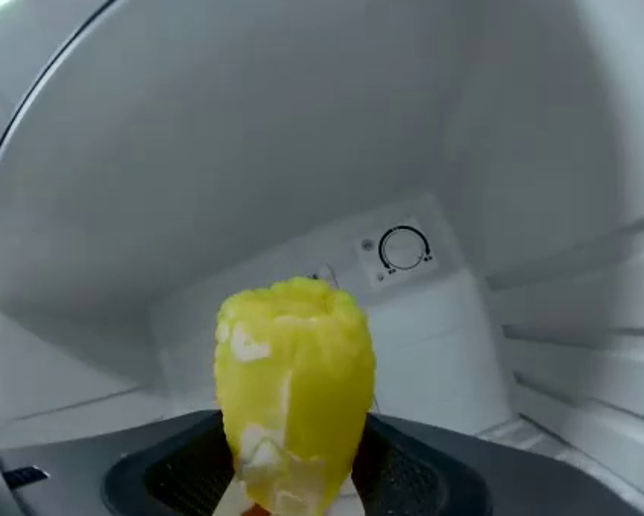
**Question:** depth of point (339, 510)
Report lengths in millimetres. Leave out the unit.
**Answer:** 143

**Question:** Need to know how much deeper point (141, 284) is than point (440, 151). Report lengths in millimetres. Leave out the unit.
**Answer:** 39

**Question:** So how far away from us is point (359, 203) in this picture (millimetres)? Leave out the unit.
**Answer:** 198

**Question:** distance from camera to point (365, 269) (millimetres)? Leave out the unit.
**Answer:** 203

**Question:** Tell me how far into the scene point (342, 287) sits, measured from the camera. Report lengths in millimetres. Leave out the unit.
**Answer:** 203

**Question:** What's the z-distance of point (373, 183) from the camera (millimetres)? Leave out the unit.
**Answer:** 177

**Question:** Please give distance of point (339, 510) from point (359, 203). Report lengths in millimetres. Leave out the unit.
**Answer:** 291

